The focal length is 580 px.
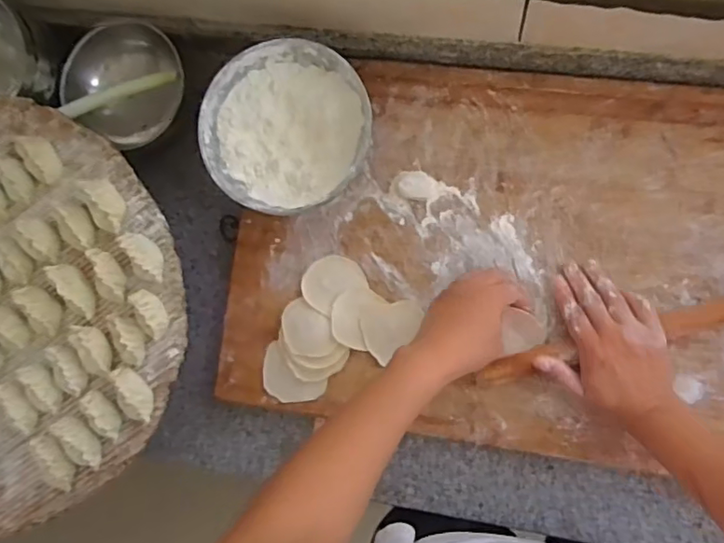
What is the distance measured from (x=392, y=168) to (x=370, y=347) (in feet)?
0.63

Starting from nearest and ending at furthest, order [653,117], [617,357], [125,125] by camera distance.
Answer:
1. [617,357]
2. [653,117]
3. [125,125]

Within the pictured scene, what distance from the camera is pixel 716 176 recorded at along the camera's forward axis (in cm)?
55.8

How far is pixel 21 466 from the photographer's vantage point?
58.6 centimetres

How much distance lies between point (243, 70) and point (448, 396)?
39.4 cm

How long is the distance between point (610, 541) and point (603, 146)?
0.41m

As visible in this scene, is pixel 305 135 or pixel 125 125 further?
pixel 125 125

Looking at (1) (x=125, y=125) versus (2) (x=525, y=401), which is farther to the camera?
(1) (x=125, y=125)

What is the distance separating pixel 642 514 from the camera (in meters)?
0.57

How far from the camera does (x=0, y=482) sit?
0.58 meters

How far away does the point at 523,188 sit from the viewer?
59.4 centimetres

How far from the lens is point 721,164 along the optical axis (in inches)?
21.90

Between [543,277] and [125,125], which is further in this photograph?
[125,125]

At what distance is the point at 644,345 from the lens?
0.52 meters

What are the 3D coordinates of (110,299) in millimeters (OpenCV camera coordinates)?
(-233, 26, 559)

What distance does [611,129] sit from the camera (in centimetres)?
57.7

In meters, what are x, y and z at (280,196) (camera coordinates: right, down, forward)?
(-0.081, -0.077, 0.599)

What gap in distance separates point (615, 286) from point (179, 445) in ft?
1.68

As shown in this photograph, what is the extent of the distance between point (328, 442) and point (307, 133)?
31.7cm

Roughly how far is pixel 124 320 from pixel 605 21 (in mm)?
545

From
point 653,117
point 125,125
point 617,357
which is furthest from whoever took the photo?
point 125,125

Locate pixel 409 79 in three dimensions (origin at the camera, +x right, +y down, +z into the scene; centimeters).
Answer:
(5.2, -20.6, 62.2)

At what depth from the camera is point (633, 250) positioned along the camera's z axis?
0.57 m
